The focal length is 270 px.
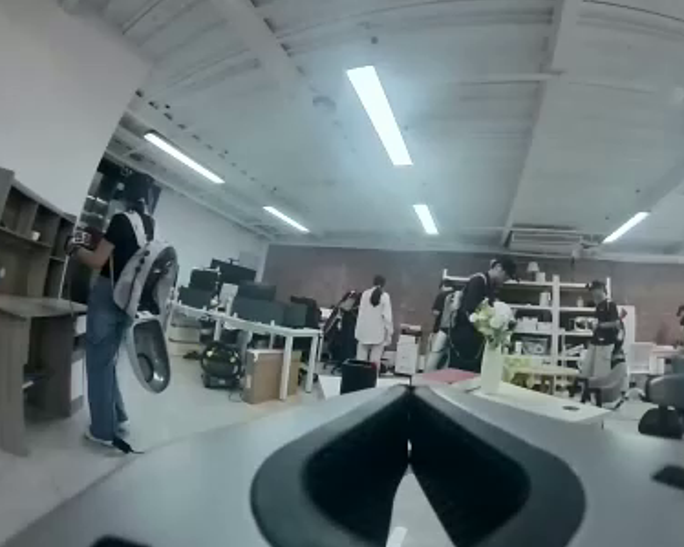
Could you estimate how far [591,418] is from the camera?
1.835 feet

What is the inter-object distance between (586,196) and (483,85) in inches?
97.97

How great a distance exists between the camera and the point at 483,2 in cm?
109.9

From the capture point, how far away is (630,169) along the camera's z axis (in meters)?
1.966

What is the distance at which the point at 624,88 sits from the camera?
117.5cm

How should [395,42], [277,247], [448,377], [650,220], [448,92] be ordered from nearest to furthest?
[448,377]
[395,42]
[448,92]
[650,220]
[277,247]

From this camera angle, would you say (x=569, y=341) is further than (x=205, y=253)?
No

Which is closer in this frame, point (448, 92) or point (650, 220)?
point (448, 92)

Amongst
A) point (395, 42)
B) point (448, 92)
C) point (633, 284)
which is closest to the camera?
point (395, 42)

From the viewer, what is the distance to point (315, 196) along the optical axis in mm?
4737

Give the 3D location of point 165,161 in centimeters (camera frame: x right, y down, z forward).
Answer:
(-279.4, -164.9, 391.0)

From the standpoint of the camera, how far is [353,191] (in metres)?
4.259

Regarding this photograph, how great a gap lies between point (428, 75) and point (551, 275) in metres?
4.047

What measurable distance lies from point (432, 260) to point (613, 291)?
132.40 inches

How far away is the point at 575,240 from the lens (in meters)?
3.653

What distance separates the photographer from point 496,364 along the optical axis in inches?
34.19

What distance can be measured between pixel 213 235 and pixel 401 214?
344.7 cm

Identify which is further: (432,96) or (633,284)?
(633,284)

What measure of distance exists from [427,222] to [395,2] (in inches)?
119.51

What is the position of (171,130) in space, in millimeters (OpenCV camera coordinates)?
(-2258, -1749, 3144)

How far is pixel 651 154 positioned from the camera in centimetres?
161.9

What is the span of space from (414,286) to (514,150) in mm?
2933

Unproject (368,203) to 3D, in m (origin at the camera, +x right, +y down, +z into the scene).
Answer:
(0.431, -1.187, 4.616)
